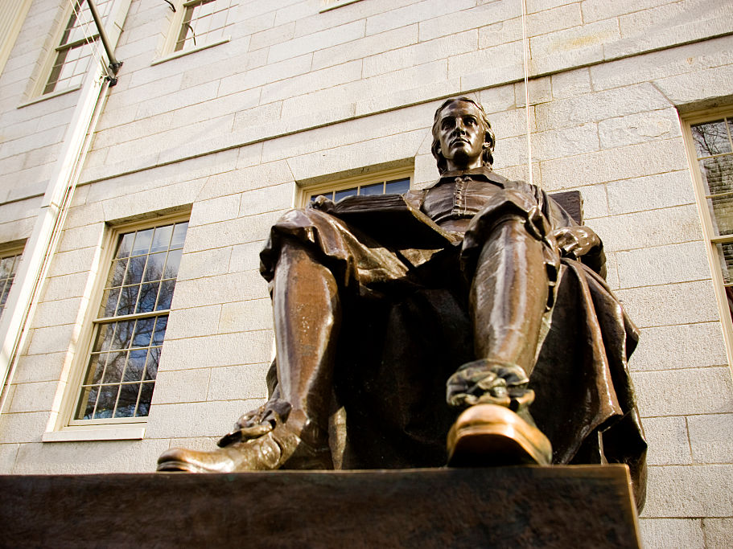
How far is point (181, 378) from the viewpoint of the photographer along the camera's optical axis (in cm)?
478

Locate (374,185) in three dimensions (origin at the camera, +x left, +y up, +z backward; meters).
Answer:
(-0.07, 0.78, -5.21)

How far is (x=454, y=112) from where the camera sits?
285 cm

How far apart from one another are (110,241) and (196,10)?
342cm

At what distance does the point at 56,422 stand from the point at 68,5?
6.63 meters

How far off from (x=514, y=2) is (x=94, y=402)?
5185mm

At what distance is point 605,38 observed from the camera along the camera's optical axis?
15.5 feet

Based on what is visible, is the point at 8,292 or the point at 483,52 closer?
the point at 483,52

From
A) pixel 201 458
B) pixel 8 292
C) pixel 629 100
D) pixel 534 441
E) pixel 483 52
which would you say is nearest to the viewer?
pixel 534 441

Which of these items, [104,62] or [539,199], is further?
[104,62]

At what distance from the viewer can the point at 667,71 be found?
436 cm

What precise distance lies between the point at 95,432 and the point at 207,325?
124 cm

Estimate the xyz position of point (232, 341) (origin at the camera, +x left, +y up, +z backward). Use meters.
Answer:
(1.06, -0.52, -4.74)

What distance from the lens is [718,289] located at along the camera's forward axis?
11.9 ft

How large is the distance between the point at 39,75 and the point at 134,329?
4725 millimetres

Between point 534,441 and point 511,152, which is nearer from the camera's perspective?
point 534,441

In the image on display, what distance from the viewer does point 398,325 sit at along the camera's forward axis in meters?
1.88

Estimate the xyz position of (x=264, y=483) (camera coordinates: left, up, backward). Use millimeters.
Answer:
(183, -375, -1081)

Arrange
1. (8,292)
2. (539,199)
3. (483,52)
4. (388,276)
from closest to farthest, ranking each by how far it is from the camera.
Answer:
(388,276) < (539,199) < (483,52) < (8,292)

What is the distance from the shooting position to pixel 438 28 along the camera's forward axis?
553cm

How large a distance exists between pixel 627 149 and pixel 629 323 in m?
2.80

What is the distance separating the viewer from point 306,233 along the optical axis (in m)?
1.72

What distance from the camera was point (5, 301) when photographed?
21.7 ft
